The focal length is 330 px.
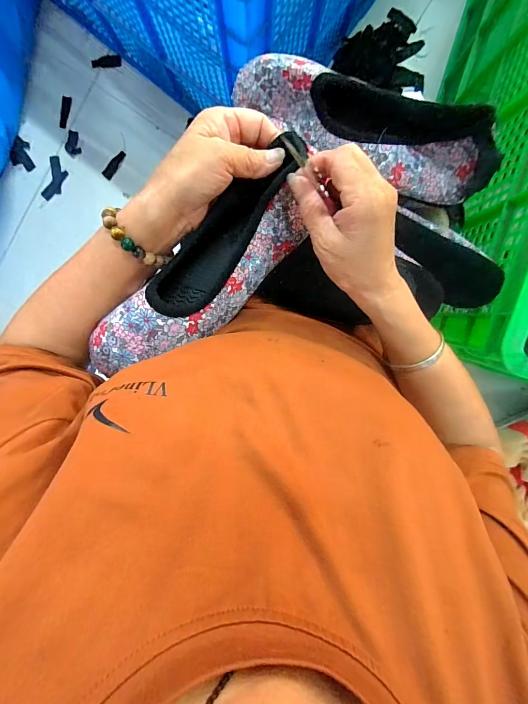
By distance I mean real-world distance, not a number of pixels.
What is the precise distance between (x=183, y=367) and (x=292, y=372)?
0.079 meters

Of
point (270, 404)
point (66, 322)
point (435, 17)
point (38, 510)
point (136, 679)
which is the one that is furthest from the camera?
point (435, 17)

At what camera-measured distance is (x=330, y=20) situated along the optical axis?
0.681 metres

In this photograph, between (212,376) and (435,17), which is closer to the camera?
(212,376)

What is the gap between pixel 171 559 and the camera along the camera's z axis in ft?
0.500

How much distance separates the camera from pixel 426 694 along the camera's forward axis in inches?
5.73

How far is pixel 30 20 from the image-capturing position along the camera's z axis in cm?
75.1

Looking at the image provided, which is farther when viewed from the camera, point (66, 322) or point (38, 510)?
point (66, 322)

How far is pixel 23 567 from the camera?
0.133 m

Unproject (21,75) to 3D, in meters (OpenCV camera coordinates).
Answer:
(-0.584, -0.665, 0.786)

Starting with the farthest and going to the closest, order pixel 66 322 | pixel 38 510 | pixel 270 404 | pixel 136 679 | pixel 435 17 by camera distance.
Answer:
1. pixel 435 17
2. pixel 66 322
3. pixel 270 404
4. pixel 38 510
5. pixel 136 679

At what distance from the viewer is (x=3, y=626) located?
12.2 centimetres

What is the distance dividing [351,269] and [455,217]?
302mm

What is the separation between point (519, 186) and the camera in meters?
0.432

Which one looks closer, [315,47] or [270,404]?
[270,404]

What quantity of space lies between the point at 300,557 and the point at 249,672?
51 mm

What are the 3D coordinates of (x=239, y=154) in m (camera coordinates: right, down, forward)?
(-0.018, -0.142, 0.236)

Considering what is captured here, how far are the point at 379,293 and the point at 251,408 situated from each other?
137 millimetres

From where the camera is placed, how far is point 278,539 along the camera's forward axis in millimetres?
170

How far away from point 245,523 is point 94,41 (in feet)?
3.694

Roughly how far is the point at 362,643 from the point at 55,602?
0.135 meters

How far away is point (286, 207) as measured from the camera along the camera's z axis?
274 mm

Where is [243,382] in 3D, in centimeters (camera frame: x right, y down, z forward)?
(-1.4, 2.1, 22.2)
